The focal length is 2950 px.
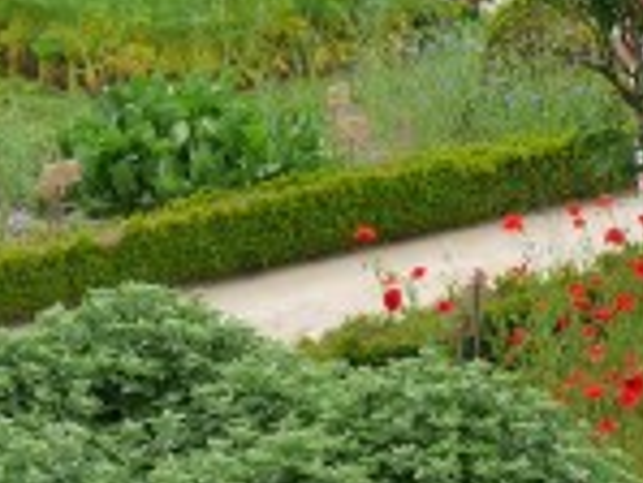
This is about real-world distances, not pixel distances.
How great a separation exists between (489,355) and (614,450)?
228cm

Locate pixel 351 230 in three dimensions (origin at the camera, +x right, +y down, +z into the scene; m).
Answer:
(0.14, -0.05, 13.44)

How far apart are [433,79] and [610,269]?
4.08 metres

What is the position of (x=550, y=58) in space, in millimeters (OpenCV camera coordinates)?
(1187, -952, 15241)

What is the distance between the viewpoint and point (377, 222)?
13523 millimetres

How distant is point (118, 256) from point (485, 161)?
2069 millimetres

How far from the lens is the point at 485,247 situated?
13.5 metres

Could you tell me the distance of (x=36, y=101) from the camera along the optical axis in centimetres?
1598

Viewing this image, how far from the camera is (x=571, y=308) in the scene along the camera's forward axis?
1062 cm

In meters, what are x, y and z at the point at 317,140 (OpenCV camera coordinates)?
(-0.02, -0.48, 14.06)

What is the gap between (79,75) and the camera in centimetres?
1660

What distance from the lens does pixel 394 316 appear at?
11.6 meters

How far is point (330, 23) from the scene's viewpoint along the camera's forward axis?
55.5 feet

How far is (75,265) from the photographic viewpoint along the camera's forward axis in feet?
41.1

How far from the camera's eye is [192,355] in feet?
30.2
